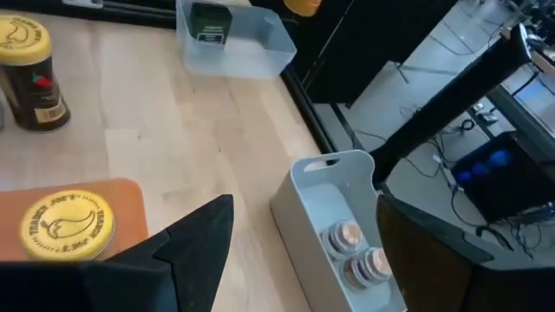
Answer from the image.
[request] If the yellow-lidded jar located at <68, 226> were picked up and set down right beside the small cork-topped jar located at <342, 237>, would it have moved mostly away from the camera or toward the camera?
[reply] Away from the camera.
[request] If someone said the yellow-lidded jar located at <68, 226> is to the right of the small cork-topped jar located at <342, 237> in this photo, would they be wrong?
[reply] Yes.
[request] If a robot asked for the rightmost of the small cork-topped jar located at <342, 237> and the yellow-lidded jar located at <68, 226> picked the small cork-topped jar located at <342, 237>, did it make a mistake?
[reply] No.
